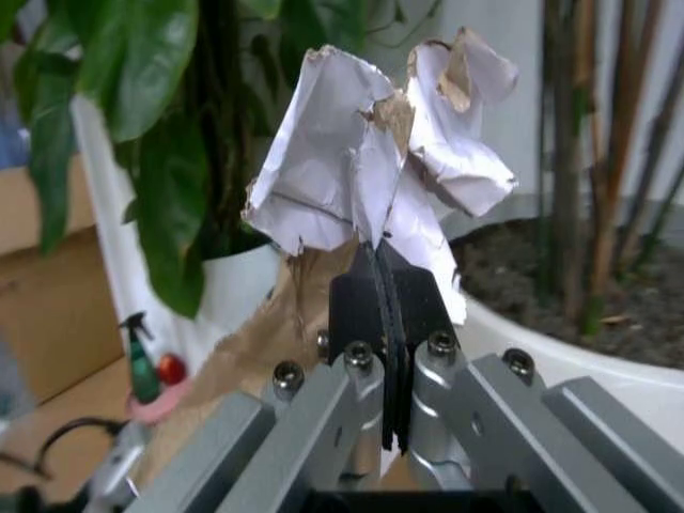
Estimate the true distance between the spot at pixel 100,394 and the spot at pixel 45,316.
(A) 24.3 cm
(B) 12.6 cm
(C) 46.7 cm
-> A
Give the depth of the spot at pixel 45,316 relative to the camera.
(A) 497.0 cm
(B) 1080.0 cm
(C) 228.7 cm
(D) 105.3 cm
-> D
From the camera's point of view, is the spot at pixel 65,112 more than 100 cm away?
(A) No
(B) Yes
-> A
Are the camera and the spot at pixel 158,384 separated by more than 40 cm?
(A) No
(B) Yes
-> B
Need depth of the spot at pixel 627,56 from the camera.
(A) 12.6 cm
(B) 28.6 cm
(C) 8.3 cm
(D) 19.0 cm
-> B
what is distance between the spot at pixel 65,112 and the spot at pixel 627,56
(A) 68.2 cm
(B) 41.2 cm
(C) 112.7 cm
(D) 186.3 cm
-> A
